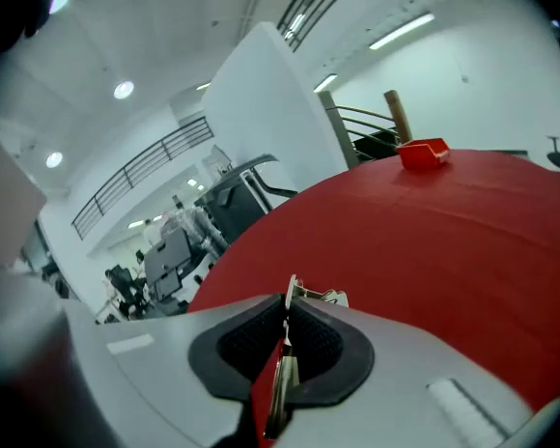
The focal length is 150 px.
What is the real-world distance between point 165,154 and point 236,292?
5.355 meters

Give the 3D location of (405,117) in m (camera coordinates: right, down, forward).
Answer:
(1.625, -1.418, 1.289)

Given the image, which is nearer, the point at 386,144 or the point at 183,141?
the point at 386,144

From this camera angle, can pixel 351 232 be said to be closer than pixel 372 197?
Yes

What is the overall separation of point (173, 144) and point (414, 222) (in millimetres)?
5606

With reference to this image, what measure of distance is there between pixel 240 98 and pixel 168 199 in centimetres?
432.6

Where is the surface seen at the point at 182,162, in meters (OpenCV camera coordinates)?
(-2.938, -1.843, 3.815)

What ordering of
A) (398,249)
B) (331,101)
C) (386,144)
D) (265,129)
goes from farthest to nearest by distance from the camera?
(386,144)
(265,129)
(331,101)
(398,249)

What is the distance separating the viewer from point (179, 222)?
5.053 feet

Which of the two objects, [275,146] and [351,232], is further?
[275,146]

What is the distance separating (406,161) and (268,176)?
86.0 cm

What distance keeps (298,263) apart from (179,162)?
5052 millimetres

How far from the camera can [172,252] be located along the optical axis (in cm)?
110.4

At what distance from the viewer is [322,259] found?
0.266 m

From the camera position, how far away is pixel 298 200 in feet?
2.290

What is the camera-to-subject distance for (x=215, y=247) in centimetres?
177.7

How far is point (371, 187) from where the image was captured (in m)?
0.407

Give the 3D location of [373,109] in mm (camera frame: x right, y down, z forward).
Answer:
(1992, -2503, 2351)

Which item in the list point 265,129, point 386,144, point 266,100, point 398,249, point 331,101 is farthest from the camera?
point 386,144

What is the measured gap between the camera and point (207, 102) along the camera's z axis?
103.34 inches

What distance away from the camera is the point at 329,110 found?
0.894 meters

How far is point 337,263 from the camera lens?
235mm

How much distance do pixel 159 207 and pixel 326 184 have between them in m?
5.568
